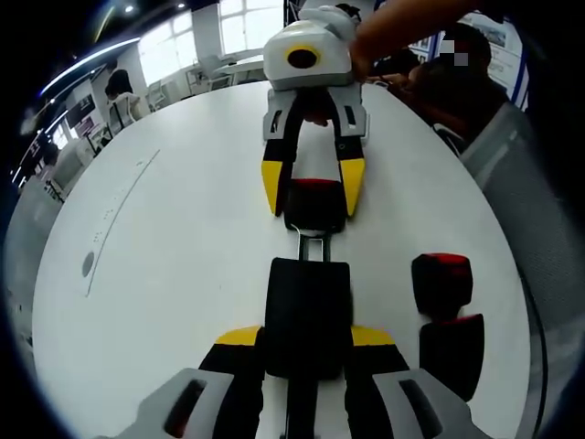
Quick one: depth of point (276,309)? Approximately 3.8 inches.
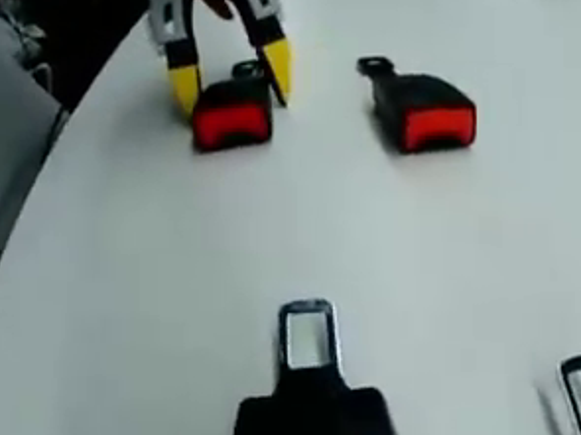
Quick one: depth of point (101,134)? Approximately 12.9 inches.
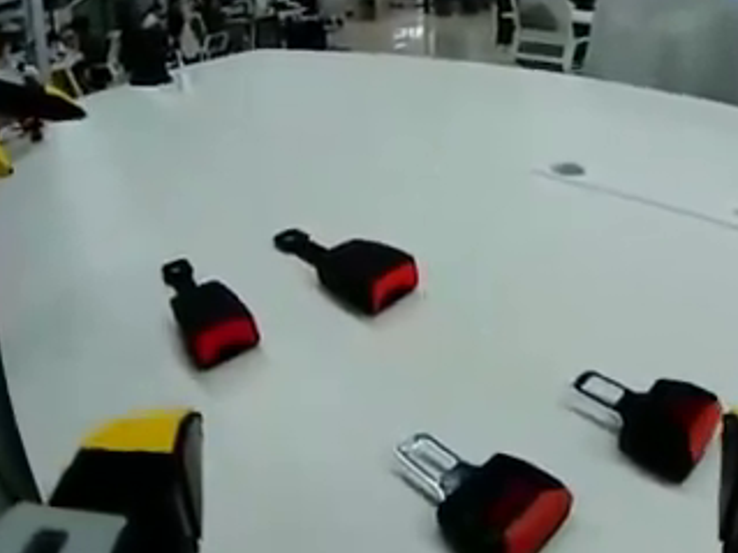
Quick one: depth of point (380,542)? Approximately 8.2 inches.
